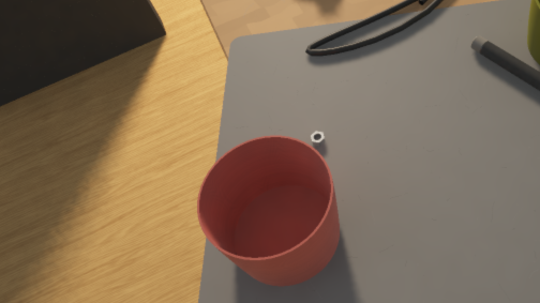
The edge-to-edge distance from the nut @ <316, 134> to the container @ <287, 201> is 3.6 cm.
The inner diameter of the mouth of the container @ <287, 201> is 8.1 cm.
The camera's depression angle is 54 degrees.
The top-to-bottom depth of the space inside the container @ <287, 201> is 5.6 cm.
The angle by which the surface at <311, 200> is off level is 0 degrees.
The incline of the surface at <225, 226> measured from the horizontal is 85 degrees.
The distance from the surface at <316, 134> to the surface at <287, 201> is 5.9 cm.
